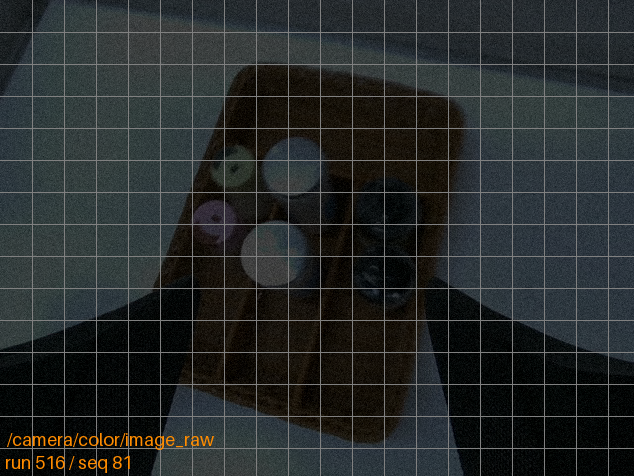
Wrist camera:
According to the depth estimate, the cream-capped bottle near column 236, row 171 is 405 mm from the camera.
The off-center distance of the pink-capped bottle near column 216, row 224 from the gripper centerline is 105 mm left.
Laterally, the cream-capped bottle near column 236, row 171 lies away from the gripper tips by 89 mm left.
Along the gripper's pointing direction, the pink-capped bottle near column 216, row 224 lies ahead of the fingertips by 178 mm.
